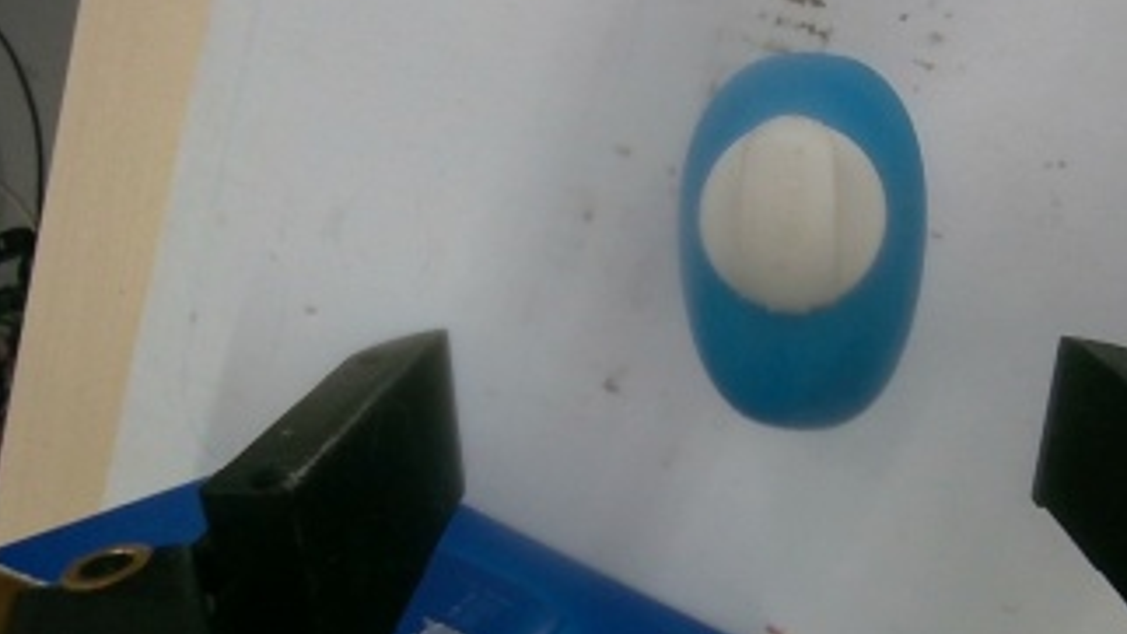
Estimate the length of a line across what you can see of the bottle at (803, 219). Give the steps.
Physical span ≈ 7.9 cm
Edges: (803, 54), (803, 425)
Span in the image = 425 − 54 = 371 px
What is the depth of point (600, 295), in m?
0.338
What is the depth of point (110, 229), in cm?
40.0
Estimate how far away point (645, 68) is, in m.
0.319
